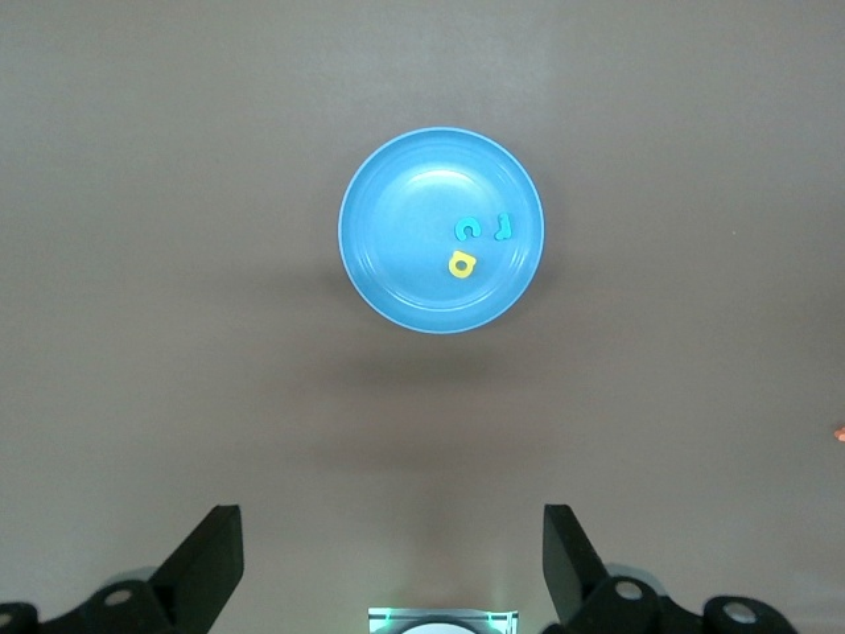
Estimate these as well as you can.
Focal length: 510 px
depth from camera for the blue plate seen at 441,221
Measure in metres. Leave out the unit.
0.506
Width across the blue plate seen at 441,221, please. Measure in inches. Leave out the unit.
7.7
